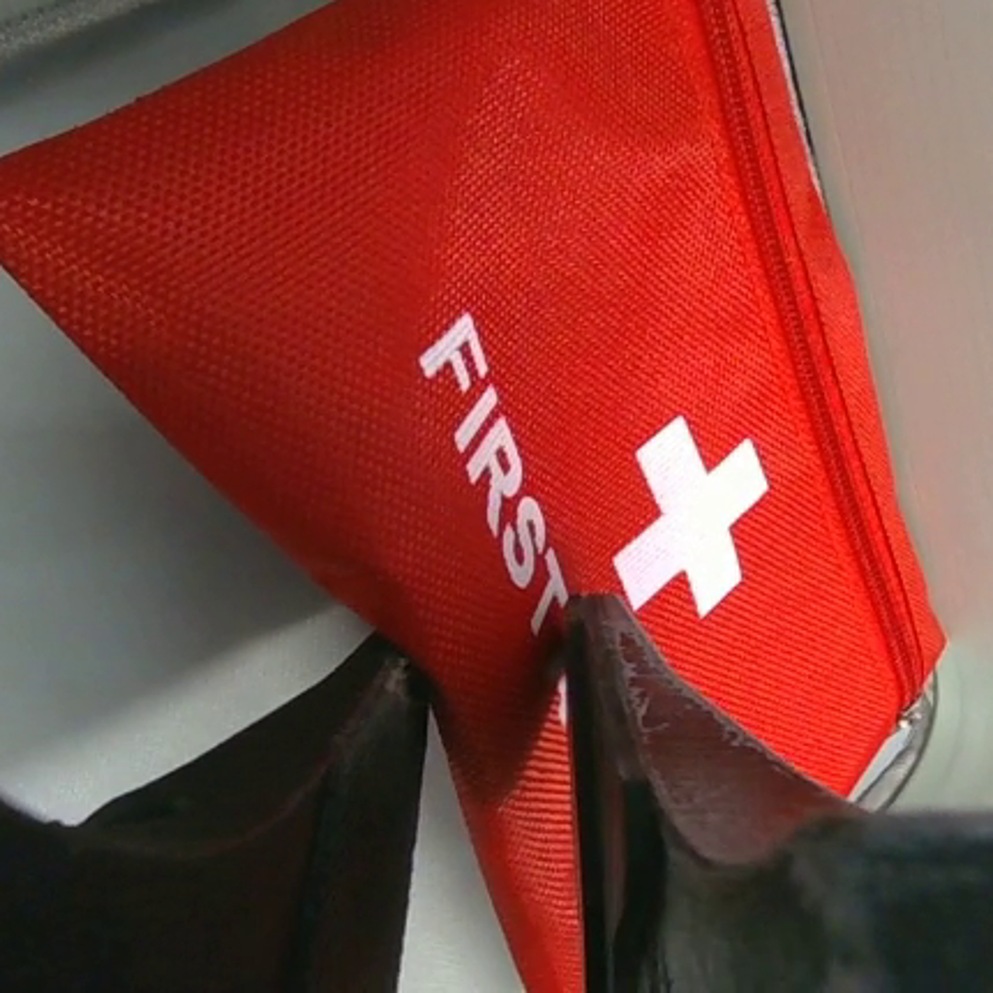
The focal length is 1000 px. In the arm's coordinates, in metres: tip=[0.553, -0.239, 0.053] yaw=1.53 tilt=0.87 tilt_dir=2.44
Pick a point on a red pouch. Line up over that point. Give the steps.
Red pouch: at (435, 255)
Going straight down, the gripper lands at: (517, 616)
Gap right in the picture ≈ -0.015 m
Gap up in the picture ≈ 0.052 m
Picture right, in the arm's axes = (cos(yaw), sin(yaw)) = (cos(1.53), sin(1.53)) = (0.041, 0.999)
Picture up, in the arm's axes = (-sin(yaw), cos(yaw)) = (-0.999, 0.041)
Move = gap right · picture right + gap up · picture up = -0.015 · (0.041, 0.999) + 0.052 · (-0.999, 0.041) = (-0.053, -0.013) m
New position = tip + move = (0.553, -0.239) + (-0.053, -0.013) = (0.500, -0.252) m
Distance to move = √((-0.053)² + (-0.013)²) = 0.055 m
Lined up already (within 0.02 m)? 0.055 ≥ 0.02, so no
